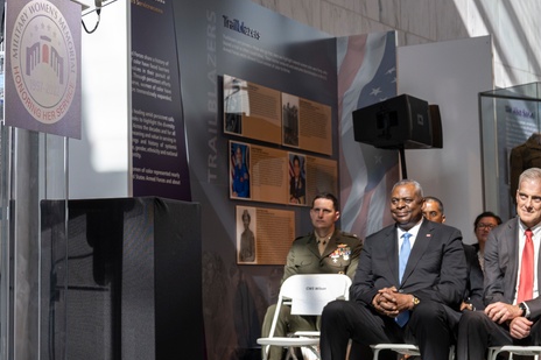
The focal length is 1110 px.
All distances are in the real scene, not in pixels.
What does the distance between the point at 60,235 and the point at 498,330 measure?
3.09 m

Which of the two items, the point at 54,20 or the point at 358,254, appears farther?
the point at 358,254

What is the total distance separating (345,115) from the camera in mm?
8459

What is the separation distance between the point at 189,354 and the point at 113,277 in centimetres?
35

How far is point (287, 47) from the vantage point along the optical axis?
786 cm

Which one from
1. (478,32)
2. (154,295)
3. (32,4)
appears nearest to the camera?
(32,4)

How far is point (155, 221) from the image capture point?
116 inches

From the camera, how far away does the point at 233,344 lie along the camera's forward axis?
700cm

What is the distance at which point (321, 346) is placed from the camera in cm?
553

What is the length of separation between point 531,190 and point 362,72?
127 inches

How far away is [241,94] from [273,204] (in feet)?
2.72

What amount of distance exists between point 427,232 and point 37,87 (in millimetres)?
3450

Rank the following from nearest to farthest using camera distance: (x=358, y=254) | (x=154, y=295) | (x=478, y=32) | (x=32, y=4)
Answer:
(x=32, y=4) → (x=154, y=295) → (x=358, y=254) → (x=478, y=32)

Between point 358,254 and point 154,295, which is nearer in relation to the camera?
point 154,295

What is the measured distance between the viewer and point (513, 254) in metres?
5.43

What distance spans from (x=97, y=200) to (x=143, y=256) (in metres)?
0.20

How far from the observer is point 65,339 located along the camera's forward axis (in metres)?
2.76

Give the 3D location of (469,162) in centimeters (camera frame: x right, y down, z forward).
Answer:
(148, -13, 832)

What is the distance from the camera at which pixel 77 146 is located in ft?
18.1

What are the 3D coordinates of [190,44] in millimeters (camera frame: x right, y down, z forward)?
(-482, -815, 6638)

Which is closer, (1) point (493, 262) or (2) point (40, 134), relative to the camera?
(2) point (40, 134)

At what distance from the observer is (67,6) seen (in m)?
2.66

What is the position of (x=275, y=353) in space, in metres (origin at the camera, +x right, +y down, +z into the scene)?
(0.03, 1.04, 6.61)
